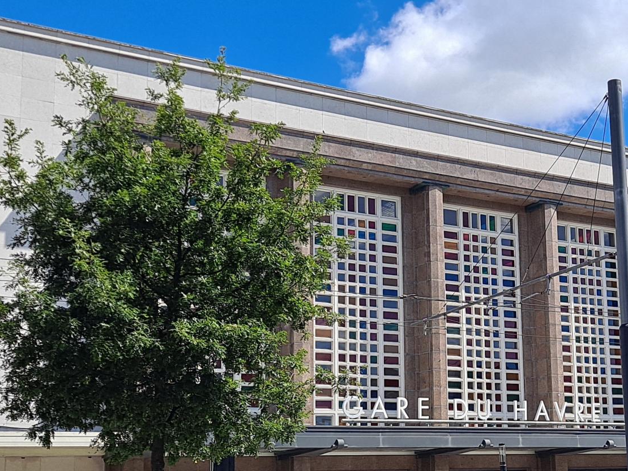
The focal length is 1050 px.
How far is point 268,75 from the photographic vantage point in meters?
36.8

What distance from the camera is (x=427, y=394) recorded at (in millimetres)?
36983

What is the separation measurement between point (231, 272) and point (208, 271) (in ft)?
1.28

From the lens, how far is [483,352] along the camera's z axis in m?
39.0

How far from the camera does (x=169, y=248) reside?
59.1 feet

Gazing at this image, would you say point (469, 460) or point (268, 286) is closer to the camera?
point (268, 286)

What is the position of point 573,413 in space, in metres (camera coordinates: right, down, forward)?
(9.85, 6.75, 39.60)

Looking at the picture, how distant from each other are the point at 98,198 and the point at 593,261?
1345 cm

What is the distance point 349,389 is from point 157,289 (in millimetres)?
15472

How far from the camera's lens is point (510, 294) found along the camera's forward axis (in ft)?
132

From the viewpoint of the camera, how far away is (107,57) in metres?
33.8

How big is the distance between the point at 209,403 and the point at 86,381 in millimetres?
2116

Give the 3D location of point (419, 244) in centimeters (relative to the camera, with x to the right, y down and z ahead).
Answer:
(387, 32, 3849)

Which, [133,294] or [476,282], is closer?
[133,294]

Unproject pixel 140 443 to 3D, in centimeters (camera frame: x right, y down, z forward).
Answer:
(-304, 365, 1845)

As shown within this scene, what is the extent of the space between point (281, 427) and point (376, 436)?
13720mm

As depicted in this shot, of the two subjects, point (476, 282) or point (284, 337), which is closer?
point (284, 337)

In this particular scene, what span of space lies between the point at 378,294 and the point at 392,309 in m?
0.77

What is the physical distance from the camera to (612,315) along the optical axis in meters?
42.2

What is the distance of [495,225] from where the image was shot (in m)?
41.0

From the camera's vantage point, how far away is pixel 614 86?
16.5 m
